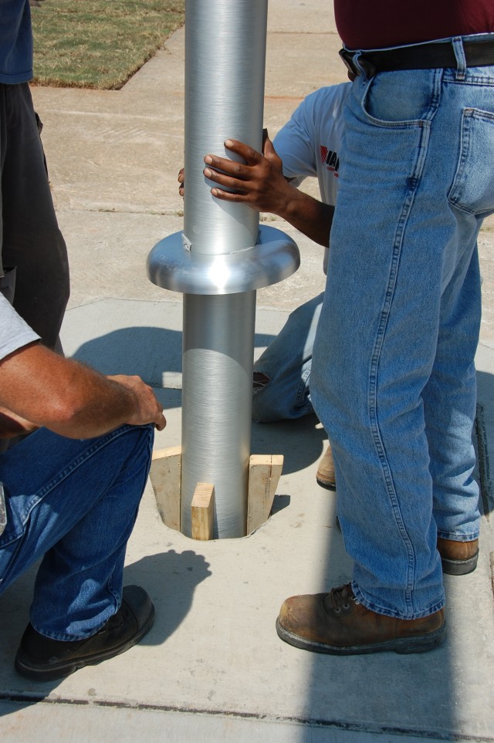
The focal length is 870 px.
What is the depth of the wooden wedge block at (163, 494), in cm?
249.8
